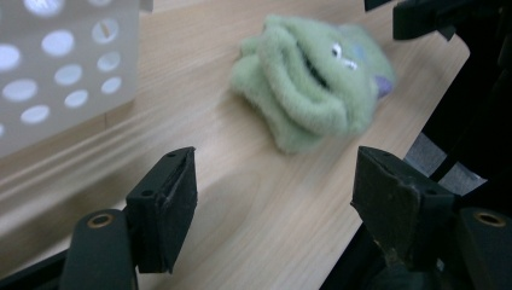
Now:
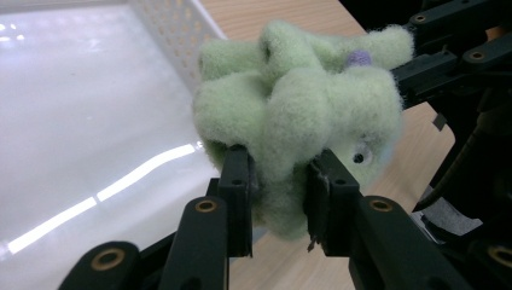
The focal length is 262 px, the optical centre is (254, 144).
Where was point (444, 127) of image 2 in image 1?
[454, 37]
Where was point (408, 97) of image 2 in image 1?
moved
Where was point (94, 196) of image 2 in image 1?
out of view
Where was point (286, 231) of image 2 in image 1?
moved
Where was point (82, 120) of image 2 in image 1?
out of view
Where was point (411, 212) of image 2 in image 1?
[418, 135]
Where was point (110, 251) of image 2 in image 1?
on the gripper
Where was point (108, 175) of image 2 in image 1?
out of view
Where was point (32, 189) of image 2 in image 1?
out of view
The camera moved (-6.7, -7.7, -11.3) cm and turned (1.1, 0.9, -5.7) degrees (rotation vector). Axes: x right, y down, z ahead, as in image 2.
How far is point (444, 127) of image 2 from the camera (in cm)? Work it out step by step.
In image 1: (454, 37)
Lens distortion: small
With the camera's turn undone = (454, 37) rotated by (-1.1, -0.9, 5.7) degrees = (455, 64)
Disparity in y = 64 - 127 = -63 px
Pixels from centre = 64 - 144 = -80 px
Depth = (focal length × move down - pixels from centre × move ahead) / disparity = (262 × (-7.7) - (-80) × (-11.3)) / (-63) = (-2017.4 - 904) / (-63) = -2921.4 / (-63) = 46.4 cm
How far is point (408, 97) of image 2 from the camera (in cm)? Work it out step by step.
In image 1: it moved, so can't triangulate
Depth ≈ 12.5 cm
